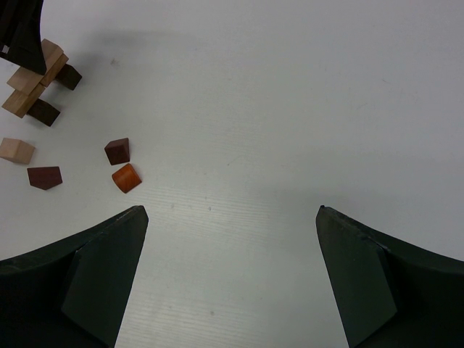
If someone who confuses left with right were asked to point at the object on the left here, which would they point at, the reddish-brown block at (x=117, y=150) or the light tan wooden block at (x=15, y=150)?
(A) the reddish-brown block
(B) the light tan wooden block
=> A
From the camera's view, to catch the brown cube at (x=126, y=177) before it topples sideways into the light tan wooden block at (x=15, y=150), put the support on its right or left side?
(A) right
(B) left
=> B
